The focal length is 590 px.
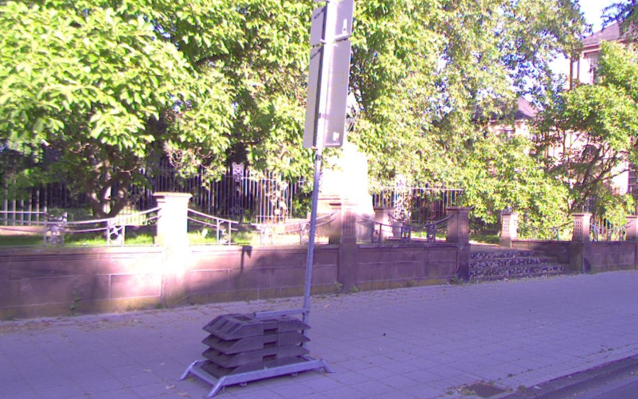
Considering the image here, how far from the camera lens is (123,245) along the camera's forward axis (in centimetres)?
877

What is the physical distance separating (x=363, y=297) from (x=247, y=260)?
186 cm

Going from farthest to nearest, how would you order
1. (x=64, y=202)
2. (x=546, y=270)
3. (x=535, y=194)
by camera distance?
(x=535, y=194) > (x=64, y=202) > (x=546, y=270)

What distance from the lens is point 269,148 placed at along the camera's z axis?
27.7 ft

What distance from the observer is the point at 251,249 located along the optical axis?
8.77m

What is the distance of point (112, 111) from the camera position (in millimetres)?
6215

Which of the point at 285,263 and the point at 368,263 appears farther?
the point at 368,263

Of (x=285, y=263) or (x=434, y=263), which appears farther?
(x=434, y=263)

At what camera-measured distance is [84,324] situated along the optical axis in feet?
22.0

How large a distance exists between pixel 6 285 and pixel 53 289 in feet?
1.62

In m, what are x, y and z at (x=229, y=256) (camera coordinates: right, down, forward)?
(-1.26, 0.80, 8.57)

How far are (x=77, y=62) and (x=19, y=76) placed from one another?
1.75 feet

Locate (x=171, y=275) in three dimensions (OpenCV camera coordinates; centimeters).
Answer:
(-194, 98, 800)

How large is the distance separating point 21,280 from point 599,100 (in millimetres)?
16382

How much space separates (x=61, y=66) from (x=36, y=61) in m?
0.44

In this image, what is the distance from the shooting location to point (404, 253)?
35.0 ft

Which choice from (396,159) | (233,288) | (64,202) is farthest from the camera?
(396,159)

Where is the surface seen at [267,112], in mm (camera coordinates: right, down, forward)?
(-696, -1166, 8334)

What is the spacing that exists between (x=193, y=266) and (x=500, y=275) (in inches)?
277

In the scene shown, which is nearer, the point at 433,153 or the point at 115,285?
the point at 115,285

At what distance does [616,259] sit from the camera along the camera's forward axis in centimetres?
1532

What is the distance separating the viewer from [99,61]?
623cm

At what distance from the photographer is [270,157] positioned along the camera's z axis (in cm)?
820
